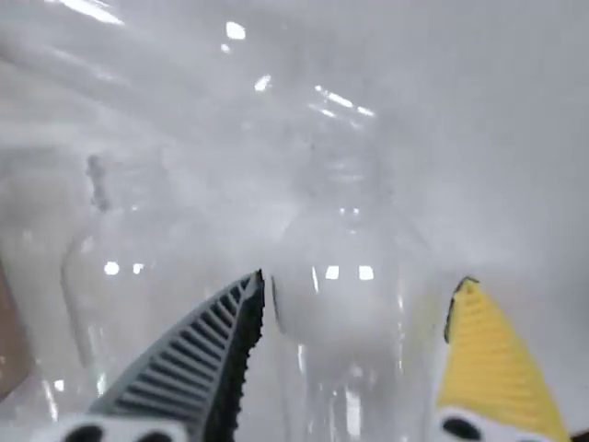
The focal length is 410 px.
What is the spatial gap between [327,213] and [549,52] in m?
0.08

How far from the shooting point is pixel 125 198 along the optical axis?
147 millimetres

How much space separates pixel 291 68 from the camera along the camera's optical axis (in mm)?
127

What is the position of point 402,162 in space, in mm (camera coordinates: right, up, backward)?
(33, 18, -129)

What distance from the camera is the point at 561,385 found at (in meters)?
0.14

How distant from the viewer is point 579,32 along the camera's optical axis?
113 millimetres

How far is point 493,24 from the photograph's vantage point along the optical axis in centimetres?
11.6

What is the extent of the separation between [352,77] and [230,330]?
3.18 inches

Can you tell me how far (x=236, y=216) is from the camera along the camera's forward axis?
0.467ft

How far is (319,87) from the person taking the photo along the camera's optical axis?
127 mm

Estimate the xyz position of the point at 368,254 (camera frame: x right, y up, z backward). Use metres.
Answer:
(0.023, -0.010, -0.131)

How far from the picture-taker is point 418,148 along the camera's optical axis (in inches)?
5.00

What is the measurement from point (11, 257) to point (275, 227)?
105mm

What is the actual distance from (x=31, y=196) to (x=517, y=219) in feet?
0.55

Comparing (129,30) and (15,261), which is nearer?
(129,30)

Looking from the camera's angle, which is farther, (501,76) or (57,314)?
(57,314)

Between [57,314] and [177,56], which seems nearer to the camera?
[177,56]

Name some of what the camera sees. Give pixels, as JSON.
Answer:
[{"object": "topless clear bottle", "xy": [345, 305]}]
